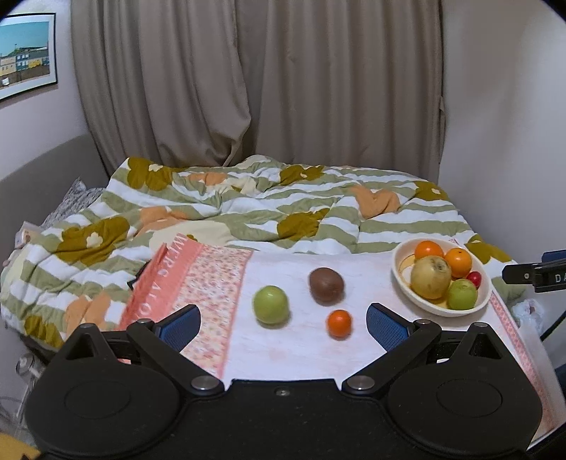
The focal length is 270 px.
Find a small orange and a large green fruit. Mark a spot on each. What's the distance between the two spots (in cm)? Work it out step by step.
Small orange: pixel (339, 321), depth ≈ 33.9 cm
Large green fruit: pixel (431, 275), depth ≈ 35.9 cm
Difference across the image ≈ 16.2 cm
Depth difference = 35.9 - 33.9 = 2.0 cm
Distance = √(difference across the image² + depth difference²) = √(16.2² + 2.0²) = 16.3 cm
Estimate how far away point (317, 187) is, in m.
1.164
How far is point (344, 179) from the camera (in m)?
1.180
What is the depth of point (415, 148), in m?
1.386
